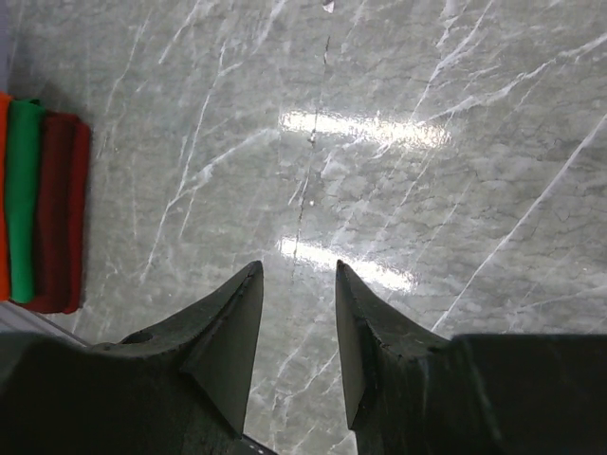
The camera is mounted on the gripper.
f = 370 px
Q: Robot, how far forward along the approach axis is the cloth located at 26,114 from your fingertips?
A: About 26.8 cm.
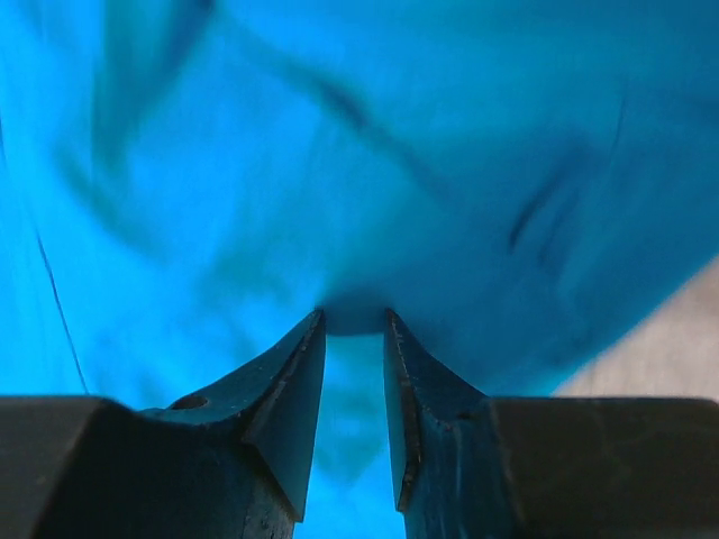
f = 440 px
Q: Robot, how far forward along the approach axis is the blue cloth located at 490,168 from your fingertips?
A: About 2.1 cm.
